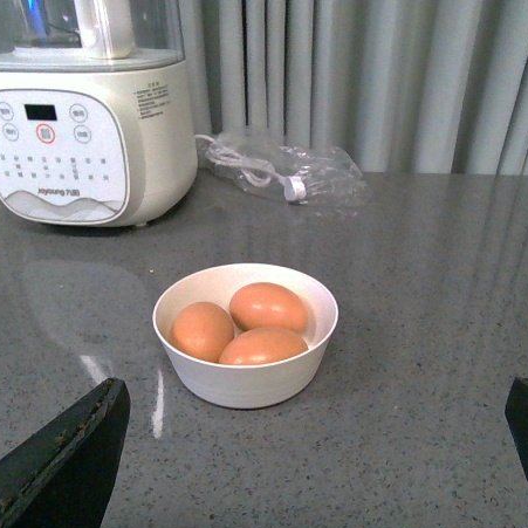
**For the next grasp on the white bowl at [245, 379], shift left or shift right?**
Left.

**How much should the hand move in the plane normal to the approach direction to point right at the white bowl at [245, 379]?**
Left 2.3 cm; down 10.6 cm.

